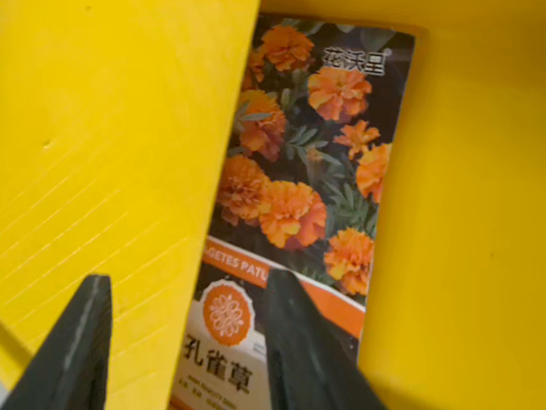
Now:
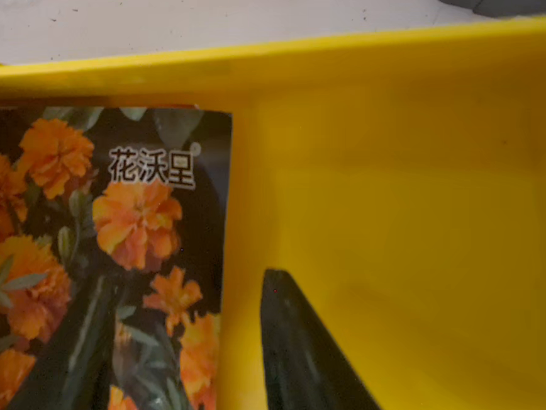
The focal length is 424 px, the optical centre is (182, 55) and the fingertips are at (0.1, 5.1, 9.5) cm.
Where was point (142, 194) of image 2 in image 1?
[344, 76]
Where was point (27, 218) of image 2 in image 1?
[262, 80]
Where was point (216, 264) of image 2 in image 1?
[390, 123]
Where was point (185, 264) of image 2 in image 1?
[368, 119]
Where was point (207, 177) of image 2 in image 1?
[394, 69]
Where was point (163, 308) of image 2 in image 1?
[347, 144]
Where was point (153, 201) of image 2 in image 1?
[351, 81]
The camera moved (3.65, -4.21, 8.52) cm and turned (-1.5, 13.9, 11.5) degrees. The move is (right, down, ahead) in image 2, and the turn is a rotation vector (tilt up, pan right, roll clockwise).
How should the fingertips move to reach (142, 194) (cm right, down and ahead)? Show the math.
Match in image 1: (344, 76)
Lens distortion: small
Without the rotation = (344, 76) rotated by (1.5, -13.9, -11.5) degrees = (235, 43)
Parallax in y = 43 - 194 = -151 px
Pixels from centre = 43 - 55 = -12 px
Depth = (focal length × move down - pixels from centre × move ahead) / parallax = (424 × (-4.21) - (-12) × 8.52) / (-151) = (-1785.04 - (-102.24)) / (-151) = -1682.8 / (-151) = 11.1 cm
Right of the camera ≈ -1.1 cm
Down from the camera ≈ 3.4 cm
From the fingertips = (right, down, depth) - fingertips = (-1.1, 3.4, 11.1) - (0.1, 5.1, 9.5) = (-1.2, -1.7, 1.6) cm
Between the fingers? no
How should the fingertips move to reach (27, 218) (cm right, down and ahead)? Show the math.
Match in image 1: (262, 80)
Lens distortion: small
Without the rotation = (262, 80) rotated by (1.5, -13.9, -11.5) degrees = (161, 63)
Parallax in y = 63 - 218 = -155 px
Pixels from centre = 63 - 55 = 8 px
Depth = (focal length × move down - pixels from centre × move ahead) / parallax = (424 × (-4.21) - 8 × 8.52) / (-155) = (-1785.04 - 68.16) / (-155) = -1853.2 / (-155) = 12.0 cm
Right of the camera ≈ -4.4 cm
Down from the camera ≈ 4.3 cm
From the fingertips = (right, down, depth) - fingertips = (-4.4, 4.3, 12.0) - (0.1, 5.1, 9.5) = (-4.5, -0.8, 2.5) cm
Between the fingers? no
